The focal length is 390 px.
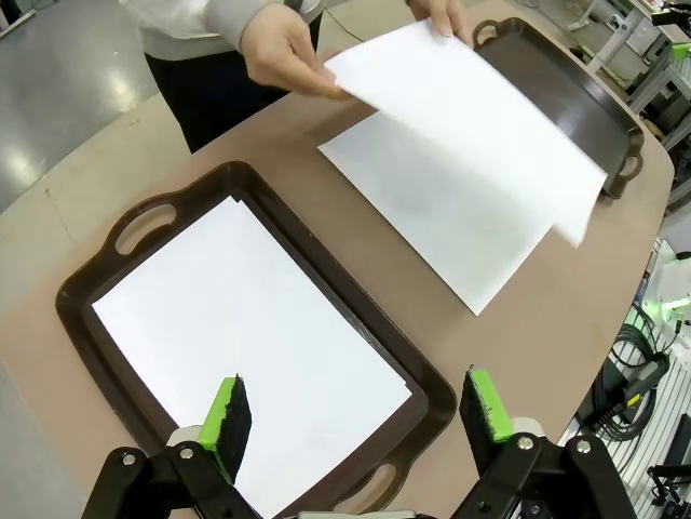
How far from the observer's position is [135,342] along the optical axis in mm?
377

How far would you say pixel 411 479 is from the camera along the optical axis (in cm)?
37.8

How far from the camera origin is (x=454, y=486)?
381 mm

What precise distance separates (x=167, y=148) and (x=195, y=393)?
1.374m

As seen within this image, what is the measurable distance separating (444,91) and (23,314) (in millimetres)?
547

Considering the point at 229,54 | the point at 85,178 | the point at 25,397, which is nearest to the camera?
the point at 25,397

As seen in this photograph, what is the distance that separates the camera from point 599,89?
0.642m

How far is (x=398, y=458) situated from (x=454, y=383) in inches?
4.29

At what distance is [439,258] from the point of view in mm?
471

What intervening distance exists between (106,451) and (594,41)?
3.724 meters

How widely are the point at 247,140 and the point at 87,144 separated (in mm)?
1409

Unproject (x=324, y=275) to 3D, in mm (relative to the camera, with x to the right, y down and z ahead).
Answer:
(-22, 14, 432)

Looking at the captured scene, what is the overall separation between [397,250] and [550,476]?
39.1cm

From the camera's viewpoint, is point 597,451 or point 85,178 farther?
point 85,178

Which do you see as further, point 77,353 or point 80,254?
point 80,254

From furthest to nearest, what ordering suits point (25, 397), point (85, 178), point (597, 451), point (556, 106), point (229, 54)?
point (85, 178) > point (556, 106) > point (229, 54) > point (25, 397) > point (597, 451)

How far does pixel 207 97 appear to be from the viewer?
58.2 cm

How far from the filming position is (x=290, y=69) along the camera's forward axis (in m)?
0.315

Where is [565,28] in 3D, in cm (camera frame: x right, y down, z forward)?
(176.0, -185.5, 235.0)

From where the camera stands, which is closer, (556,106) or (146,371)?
(146,371)

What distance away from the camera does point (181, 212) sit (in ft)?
1.417

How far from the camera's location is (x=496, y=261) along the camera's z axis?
19.05 inches

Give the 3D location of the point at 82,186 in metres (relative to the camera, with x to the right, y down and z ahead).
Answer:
(-1.081, -0.313, 1.341)
